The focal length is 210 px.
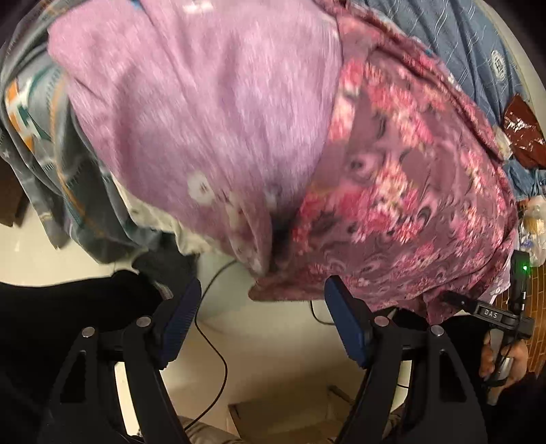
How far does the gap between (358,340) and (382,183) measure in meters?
0.09

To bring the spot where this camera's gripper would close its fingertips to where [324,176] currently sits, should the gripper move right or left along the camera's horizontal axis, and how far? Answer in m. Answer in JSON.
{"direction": "right", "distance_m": 0.032}

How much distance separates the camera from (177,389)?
0.36 metres

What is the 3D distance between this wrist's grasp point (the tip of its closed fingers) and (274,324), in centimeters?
40.6

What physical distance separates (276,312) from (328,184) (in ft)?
1.47

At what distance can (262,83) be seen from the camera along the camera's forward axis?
0.08m

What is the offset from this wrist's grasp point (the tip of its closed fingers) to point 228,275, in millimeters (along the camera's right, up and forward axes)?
(-79, -87, 348)

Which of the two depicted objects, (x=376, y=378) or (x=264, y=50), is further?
(x=264, y=50)

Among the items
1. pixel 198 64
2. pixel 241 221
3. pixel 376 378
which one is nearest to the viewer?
pixel 376 378

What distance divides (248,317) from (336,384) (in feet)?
1.19

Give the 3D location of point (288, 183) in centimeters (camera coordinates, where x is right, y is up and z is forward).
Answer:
(1.4, 2.1, 11.1)

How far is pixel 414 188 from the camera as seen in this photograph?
0.370 feet

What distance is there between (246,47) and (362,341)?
0.14 metres

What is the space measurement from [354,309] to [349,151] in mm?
77

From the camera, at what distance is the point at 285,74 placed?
0.09 metres

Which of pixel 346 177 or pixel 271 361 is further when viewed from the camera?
pixel 271 361

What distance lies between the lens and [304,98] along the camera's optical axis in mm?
89

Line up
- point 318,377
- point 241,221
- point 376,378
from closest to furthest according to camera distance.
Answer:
point 376,378
point 241,221
point 318,377

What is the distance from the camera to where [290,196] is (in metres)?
0.12

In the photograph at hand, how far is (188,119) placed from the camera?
3.52 inches

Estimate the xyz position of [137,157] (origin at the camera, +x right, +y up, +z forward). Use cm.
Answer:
(-7.3, 3.8, 10.3)

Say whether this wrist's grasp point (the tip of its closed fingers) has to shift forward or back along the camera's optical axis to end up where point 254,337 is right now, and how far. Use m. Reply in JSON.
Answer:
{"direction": "forward", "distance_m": 0.320}

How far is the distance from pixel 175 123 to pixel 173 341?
3.93 inches

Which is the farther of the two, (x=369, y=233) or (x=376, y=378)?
(x=369, y=233)

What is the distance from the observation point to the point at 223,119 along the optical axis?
9.0cm

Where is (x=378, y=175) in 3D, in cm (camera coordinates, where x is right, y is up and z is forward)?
(6.6, 2.7, 10.5)

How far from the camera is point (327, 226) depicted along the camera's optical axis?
120 mm
